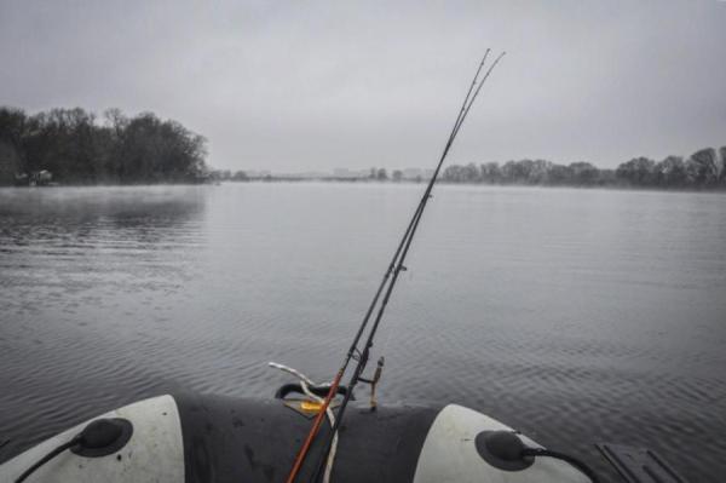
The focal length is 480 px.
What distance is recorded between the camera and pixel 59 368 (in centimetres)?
617

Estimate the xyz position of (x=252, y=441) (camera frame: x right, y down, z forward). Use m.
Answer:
(-0.66, 1.19, 2.87)

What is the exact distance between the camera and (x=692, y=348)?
7652 mm

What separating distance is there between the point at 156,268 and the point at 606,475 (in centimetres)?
1197

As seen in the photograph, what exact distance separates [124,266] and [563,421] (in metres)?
11.9

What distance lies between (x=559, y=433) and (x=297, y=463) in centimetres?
356

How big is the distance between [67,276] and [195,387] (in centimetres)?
794

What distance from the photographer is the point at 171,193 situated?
73.8 metres

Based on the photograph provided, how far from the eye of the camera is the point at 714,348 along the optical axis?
764 cm

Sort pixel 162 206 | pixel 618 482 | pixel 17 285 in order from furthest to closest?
pixel 162 206 > pixel 17 285 > pixel 618 482

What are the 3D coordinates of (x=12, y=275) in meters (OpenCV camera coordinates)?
(-8.44, 0.82, 11.62)

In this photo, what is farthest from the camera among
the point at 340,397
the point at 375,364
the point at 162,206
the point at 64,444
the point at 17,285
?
the point at 162,206

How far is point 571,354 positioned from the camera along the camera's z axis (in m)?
7.32

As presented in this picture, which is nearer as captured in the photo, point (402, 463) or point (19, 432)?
point (402, 463)

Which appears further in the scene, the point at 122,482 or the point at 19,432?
the point at 19,432

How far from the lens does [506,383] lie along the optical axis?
20.1 ft

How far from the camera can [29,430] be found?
4668 millimetres

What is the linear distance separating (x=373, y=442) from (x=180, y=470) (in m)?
1.10

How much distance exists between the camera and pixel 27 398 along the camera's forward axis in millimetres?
5297

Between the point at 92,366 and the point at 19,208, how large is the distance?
3395cm

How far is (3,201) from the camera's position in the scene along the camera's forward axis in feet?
137

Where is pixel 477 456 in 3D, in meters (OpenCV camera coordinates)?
(0.63, 1.18, 2.65)

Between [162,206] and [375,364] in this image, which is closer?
[375,364]
